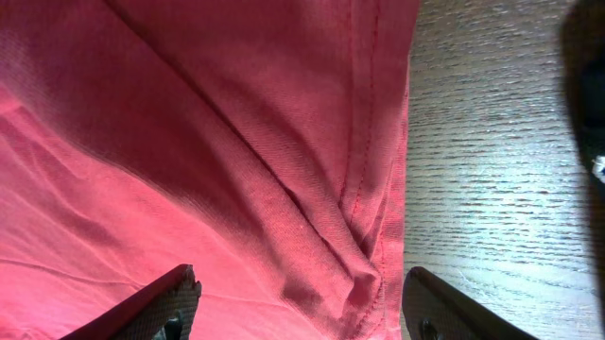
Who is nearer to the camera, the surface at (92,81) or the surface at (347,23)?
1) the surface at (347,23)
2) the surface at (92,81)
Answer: 1
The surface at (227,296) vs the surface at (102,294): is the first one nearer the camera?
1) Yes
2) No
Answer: 1
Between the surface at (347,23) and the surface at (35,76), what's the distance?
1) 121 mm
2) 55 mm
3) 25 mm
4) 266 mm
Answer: 1
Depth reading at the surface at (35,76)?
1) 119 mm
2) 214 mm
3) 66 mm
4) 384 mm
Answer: 1
